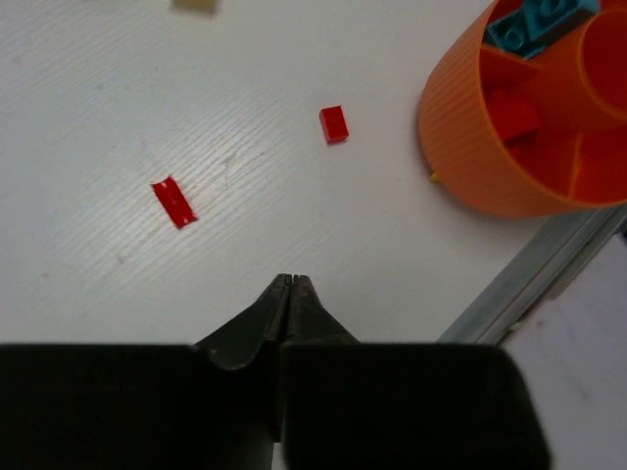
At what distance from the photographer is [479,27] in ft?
0.716

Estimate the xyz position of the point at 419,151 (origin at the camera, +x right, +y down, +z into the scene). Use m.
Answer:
(0.091, -0.070, 0.308)

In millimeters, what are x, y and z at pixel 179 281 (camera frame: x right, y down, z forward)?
(-88, 30, 266)

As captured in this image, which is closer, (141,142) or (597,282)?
(141,142)

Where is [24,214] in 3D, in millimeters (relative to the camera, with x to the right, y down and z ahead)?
(-185, -16, 251)

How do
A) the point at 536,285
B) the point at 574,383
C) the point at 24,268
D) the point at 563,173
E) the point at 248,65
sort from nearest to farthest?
the point at 574,383, the point at 563,173, the point at 24,268, the point at 248,65, the point at 536,285

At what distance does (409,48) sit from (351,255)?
0.177 meters

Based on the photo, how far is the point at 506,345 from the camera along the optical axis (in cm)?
30.4

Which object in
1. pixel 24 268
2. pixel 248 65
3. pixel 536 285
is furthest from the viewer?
pixel 536 285

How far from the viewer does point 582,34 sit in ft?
0.652

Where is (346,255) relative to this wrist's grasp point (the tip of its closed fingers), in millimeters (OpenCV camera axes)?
(36, -5, 141)

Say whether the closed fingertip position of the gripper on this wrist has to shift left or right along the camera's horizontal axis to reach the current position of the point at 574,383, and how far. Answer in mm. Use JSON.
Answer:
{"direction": "right", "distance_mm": 28}

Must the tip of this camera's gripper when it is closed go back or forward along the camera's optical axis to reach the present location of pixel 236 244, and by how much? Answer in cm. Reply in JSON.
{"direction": "forward", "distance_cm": 12.6}

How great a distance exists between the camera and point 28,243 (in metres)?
0.250

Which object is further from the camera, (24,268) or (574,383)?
(24,268)

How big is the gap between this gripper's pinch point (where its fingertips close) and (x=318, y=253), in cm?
13.8

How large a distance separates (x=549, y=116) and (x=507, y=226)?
0.115 metres

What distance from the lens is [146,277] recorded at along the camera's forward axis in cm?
26.2

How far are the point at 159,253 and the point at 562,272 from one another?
326 mm

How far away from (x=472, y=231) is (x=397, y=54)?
0.156 meters

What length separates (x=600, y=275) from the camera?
326 mm

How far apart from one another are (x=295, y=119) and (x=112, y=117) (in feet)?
0.424

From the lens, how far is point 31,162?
0.254 meters

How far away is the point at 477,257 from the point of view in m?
0.311

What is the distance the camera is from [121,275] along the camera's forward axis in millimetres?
260

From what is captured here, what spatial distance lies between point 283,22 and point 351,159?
0.118 meters

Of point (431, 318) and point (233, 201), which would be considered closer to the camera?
point (233, 201)
